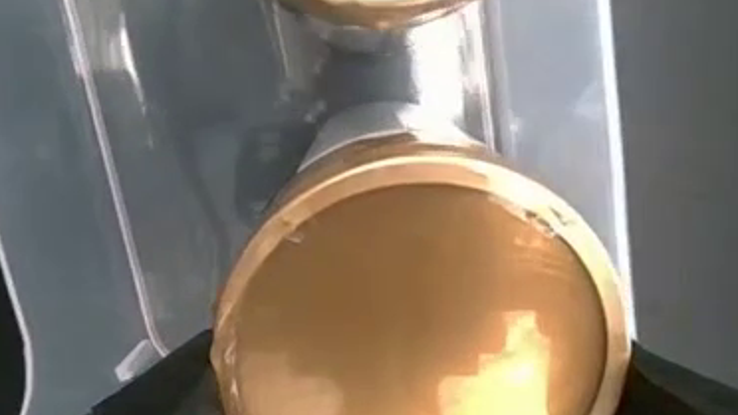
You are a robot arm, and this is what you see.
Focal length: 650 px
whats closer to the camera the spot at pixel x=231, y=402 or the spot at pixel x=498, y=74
the spot at pixel x=231, y=402

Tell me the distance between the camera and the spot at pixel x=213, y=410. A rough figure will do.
approximately 9 cm

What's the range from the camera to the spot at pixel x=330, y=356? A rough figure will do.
approximately 9 cm

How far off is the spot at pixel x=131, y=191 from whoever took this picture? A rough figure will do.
approximately 21 cm

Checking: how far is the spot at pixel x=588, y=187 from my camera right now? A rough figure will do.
approximately 21 cm

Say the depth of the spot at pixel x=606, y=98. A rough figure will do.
approximately 20 cm

